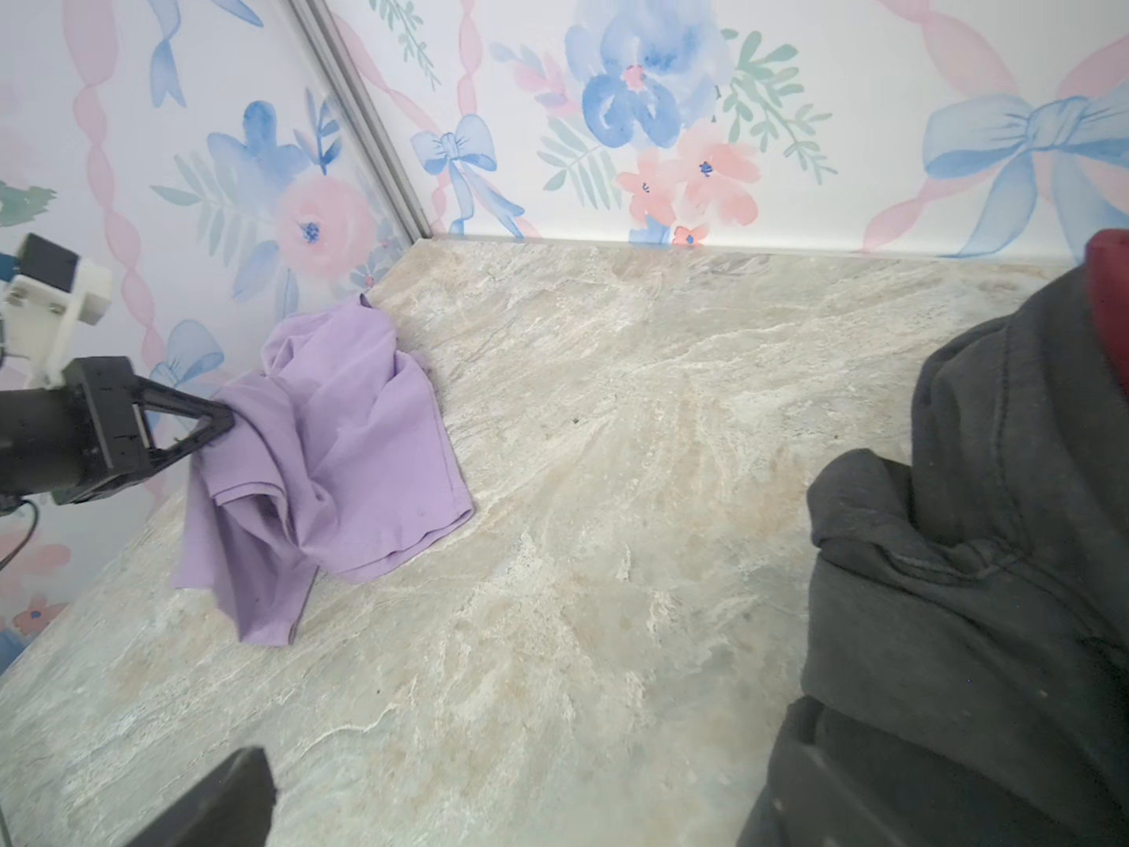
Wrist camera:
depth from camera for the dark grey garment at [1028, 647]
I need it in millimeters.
171 mm
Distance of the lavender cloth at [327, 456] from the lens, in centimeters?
50.1 cm
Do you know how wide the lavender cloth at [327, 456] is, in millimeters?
242 mm
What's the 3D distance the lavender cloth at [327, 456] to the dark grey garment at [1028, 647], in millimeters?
486 mm
